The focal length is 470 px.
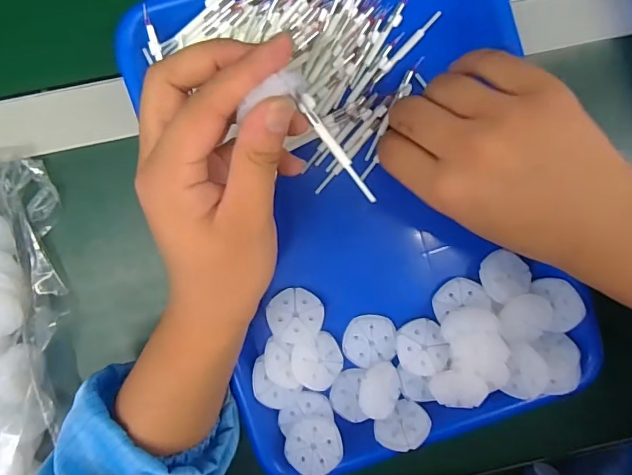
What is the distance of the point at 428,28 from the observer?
319 millimetres

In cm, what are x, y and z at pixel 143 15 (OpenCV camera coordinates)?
(-10.6, -13.7, 28.9)

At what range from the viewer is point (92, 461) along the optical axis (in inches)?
9.98

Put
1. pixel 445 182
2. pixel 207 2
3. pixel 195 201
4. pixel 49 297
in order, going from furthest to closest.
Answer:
pixel 49 297 > pixel 207 2 > pixel 445 182 > pixel 195 201

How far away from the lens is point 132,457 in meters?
0.251

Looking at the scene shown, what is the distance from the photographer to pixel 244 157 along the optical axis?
0.214m

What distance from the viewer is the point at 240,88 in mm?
210

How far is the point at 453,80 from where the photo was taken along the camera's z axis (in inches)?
10.32

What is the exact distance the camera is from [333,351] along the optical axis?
0.326 metres

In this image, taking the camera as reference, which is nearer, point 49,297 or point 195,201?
point 195,201

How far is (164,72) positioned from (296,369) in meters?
0.200

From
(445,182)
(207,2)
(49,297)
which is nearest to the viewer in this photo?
(445,182)

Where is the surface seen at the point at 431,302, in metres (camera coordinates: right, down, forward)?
(0.082, 0.046, 0.333)

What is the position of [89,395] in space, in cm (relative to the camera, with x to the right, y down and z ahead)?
(-12.7, 8.9, 26.4)

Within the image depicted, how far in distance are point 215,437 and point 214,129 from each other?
0.192 metres

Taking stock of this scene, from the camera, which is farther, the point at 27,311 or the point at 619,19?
the point at 619,19

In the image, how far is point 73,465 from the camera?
0.251 m

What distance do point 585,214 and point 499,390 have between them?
0.490 feet

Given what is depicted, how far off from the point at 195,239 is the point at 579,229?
19.1cm

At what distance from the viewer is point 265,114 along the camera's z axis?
0.205m

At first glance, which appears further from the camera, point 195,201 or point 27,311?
point 27,311

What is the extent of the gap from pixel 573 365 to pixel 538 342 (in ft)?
0.084

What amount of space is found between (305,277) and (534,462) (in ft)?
0.745
